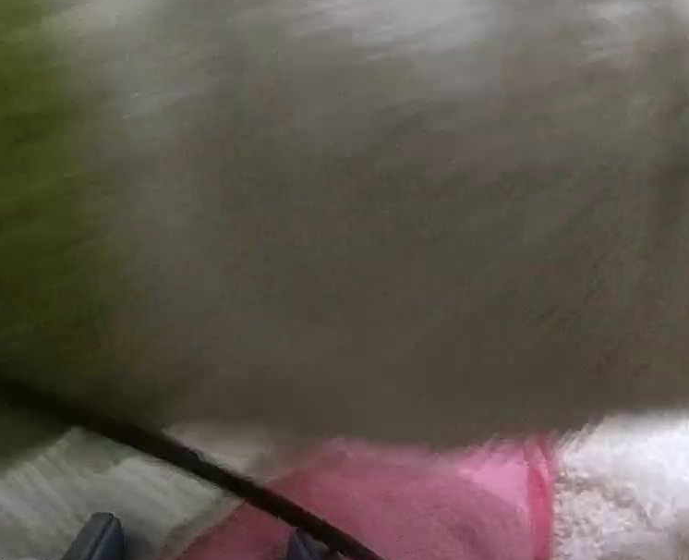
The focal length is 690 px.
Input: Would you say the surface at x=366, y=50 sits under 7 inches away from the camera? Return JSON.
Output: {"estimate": true}
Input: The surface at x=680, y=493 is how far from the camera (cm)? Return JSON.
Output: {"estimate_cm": 25.0}
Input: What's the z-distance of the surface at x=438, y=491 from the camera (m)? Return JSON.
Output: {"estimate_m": 0.204}
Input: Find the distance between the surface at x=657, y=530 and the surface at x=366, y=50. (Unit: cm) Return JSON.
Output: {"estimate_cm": 23.3}
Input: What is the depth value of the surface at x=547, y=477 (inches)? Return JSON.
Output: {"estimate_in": 10.2}
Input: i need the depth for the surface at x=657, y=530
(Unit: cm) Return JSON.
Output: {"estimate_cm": 23.6}
